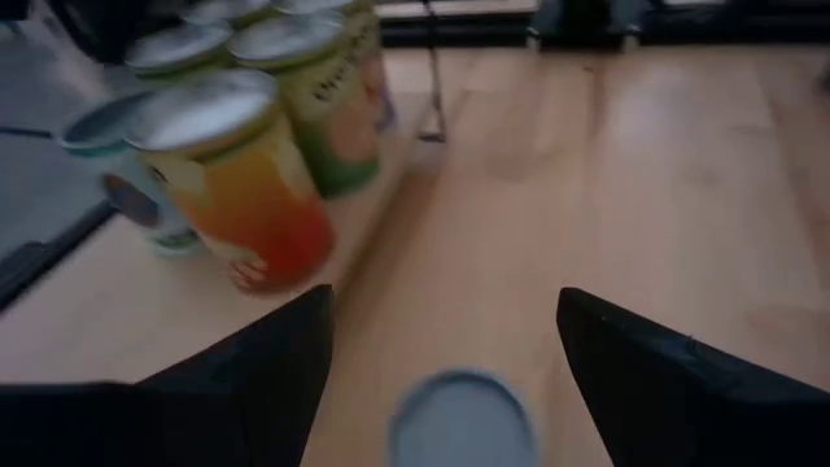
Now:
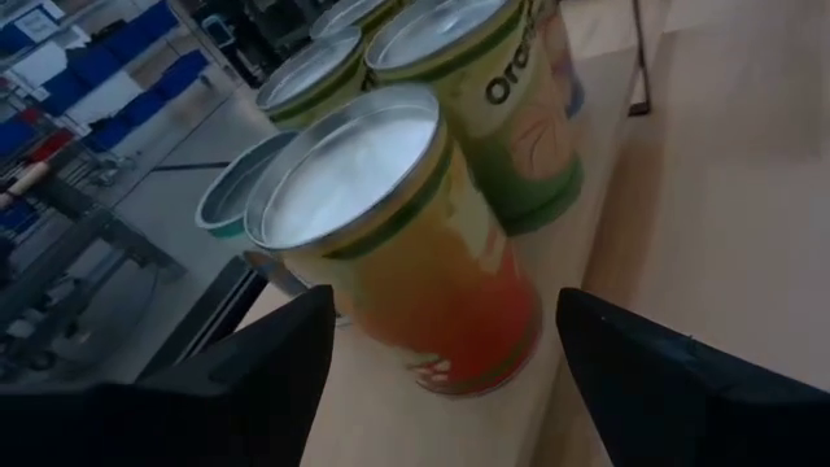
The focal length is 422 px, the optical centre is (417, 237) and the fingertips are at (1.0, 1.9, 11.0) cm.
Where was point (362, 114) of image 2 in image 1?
[223, 84]
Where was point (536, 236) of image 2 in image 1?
[340, 202]
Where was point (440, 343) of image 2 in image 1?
[259, 245]
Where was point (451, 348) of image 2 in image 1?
[267, 252]
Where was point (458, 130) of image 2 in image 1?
[289, 110]
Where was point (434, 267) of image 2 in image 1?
[260, 185]
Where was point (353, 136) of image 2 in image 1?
[214, 97]
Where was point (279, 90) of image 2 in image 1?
[153, 54]
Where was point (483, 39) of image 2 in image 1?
[315, 56]
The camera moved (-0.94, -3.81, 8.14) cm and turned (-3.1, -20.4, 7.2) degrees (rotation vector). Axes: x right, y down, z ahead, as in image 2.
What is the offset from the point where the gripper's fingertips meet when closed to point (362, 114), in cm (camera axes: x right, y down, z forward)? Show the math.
In image 1: (223, 84)
Lens distortion: small, but there's too little parallax to triangulate reliably
Depth by eye ≈ 13.9 cm
Right of the camera = (x - centre x) · depth / focal length = (362 - 417) · 13.9 / 422 = -1.8 cm
Down from the camera = (y - centre y) · depth / focal length = (114 - 237) · 13.9 / 422 = -4.1 cm
Offset = (right, down, depth) - fingertips = (-1.8, -4.1, 13.9) - (1.0, 1.9, 11.0) = (-2.8, -6.0, 2.9) cm
Would the fingertips close on that exact spot? no
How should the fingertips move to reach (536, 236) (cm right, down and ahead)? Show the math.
In image 1: (340, 202)
Lens distortion: small
Without the rotation = (340, 202) rotated by (3.1, 20.4, -7.2) degrees = (486, 179)
Shift in y = 179 - 236 = -57 px
Pixels from centre = 179 - 237 = -58 px
Depth = (focal length · move down - pixels from centre · move ahead) / shift = (422 · (-3.81) - (-58) · 8.14) / (-57) = (-1607.82 - (-472.12)) / (-57) = -1135.7 / (-57) = 19.9 cm
Right of the camera = (x - centre x) · depth / focal length = (536 - 417) · 19.9 / 422 = 5.6 cm
Down from the camera = (y - centre y) · depth / focal length = (236 - 237) · 19.9 / 422 = 0.0 cm
Offset = (right, down, depth) - fingertips = (5.6, 0.0, 19.9) - (1.0, 1.9, 11.0) = (4.6, -1.9, 8.9) cm
Would the fingertips close on that exact spot? no
